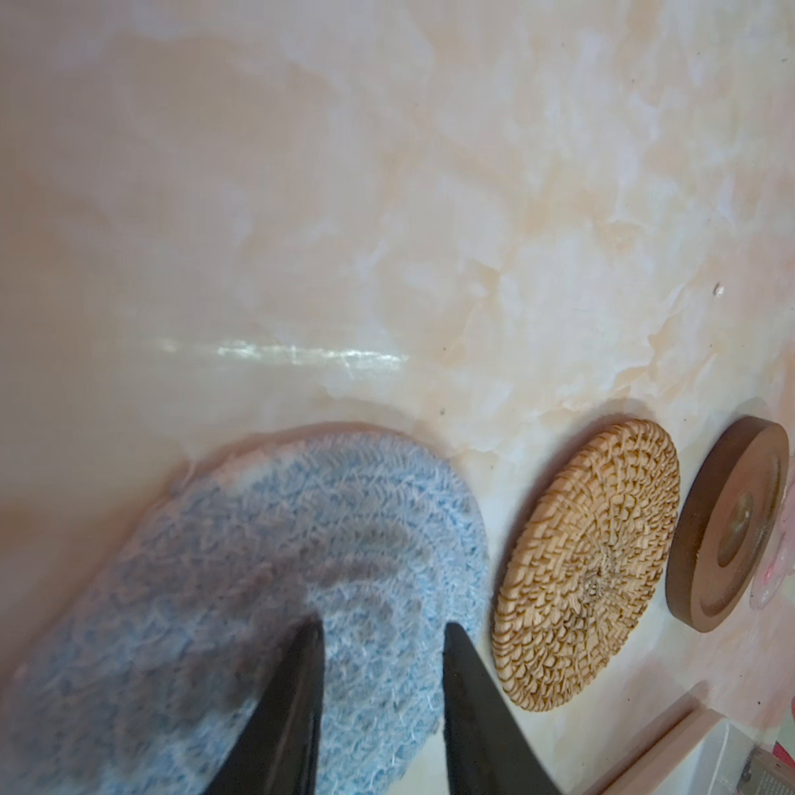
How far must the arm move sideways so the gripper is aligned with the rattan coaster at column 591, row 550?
0.076 metres right
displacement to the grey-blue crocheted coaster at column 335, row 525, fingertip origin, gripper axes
0.011 metres left, then 0.019 metres up, then 0.012 metres forward
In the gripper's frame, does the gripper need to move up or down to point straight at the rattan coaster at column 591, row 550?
down
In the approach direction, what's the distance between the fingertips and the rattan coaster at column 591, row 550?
0.057 metres
